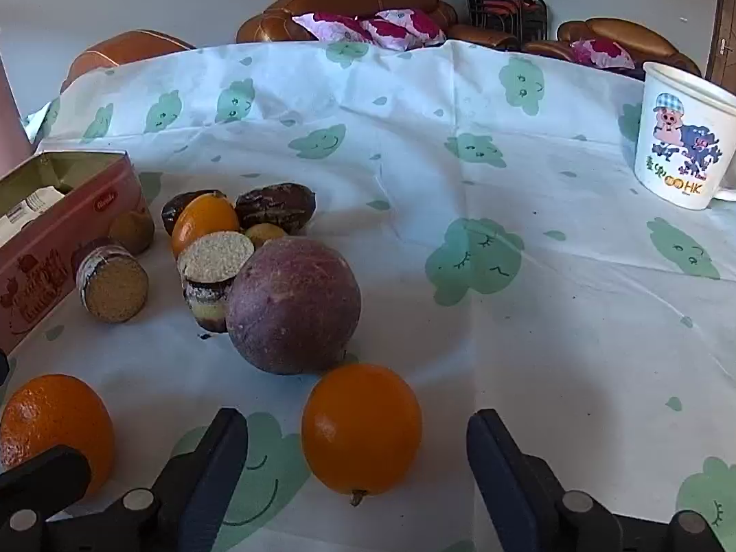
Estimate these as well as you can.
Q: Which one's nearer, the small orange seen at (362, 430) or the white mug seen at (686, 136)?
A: the small orange
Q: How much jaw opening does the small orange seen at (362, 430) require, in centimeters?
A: 3.6 cm
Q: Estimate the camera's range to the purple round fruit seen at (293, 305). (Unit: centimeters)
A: 12.7 cm
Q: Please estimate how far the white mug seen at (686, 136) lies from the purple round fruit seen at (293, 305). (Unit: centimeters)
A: 29.8 cm
